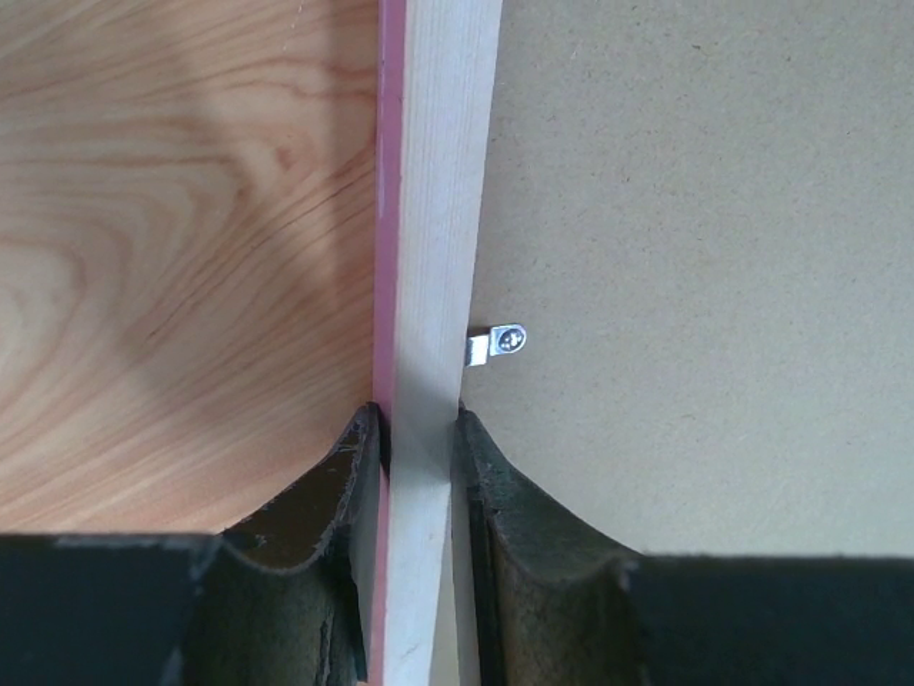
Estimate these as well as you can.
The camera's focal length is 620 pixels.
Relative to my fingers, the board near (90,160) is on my left.
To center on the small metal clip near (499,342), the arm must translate right.
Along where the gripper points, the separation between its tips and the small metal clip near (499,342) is 1.5 centimetres.
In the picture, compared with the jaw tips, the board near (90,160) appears higher.
